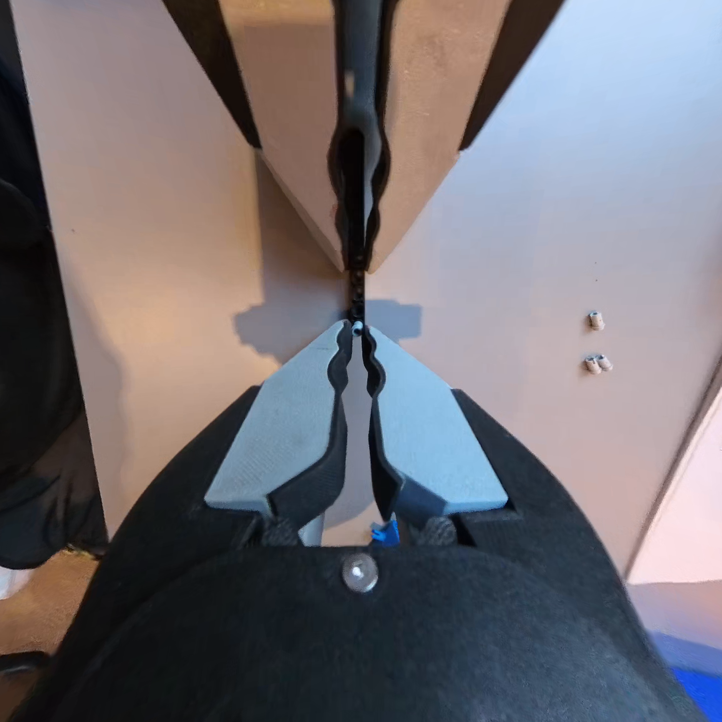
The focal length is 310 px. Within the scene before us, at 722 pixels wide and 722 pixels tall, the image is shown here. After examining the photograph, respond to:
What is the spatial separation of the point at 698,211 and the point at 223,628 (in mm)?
264

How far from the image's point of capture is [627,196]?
16.0 cm

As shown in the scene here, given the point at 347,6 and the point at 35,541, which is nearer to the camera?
the point at 347,6

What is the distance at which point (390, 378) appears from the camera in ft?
0.329

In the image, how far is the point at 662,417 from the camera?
206 millimetres

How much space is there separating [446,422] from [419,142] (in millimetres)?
82

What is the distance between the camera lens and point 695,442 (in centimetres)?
21.2

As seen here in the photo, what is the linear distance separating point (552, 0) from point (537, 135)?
9.4 centimetres

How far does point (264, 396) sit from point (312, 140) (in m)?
0.076

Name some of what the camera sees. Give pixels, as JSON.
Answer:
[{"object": "small light-grey pin", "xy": [356, 329]}]

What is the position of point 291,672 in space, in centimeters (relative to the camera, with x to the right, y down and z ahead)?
(-0.9, 4.0, 4.0)

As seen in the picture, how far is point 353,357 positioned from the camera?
0.166 m

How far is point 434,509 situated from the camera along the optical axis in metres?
0.065

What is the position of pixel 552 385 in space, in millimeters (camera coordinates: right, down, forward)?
(116, 14, 189)

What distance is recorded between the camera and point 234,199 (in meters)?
0.137

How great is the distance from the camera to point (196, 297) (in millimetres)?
148

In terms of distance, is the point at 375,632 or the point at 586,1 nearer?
the point at 375,632

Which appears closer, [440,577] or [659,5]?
[440,577]
